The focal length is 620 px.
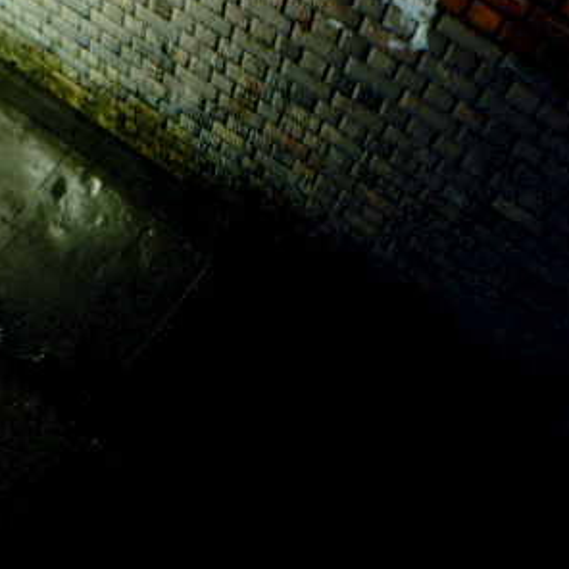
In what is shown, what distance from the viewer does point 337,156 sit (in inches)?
136

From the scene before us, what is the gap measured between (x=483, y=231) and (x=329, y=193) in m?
0.87

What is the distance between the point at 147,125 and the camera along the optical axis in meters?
4.07

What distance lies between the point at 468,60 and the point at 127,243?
7.70 ft

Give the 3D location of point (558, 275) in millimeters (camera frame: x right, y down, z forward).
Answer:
(1337, -16, 3164)

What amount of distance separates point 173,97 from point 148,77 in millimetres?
192

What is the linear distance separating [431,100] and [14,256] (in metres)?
2.73

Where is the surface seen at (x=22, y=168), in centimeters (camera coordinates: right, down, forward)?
(-183, -78, 431)

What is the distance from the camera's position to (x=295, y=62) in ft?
10.8

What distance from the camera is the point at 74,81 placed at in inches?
165

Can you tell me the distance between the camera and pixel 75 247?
413 centimetres

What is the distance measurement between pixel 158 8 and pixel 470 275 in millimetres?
2212

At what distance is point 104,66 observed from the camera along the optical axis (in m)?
3.98

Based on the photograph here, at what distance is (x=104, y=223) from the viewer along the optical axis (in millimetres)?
4193

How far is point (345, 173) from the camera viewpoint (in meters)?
3.49

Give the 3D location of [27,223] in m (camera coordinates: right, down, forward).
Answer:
(-1.75, -0.39, 4.17)

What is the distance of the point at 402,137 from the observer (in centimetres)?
320

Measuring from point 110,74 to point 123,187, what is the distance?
71 cm
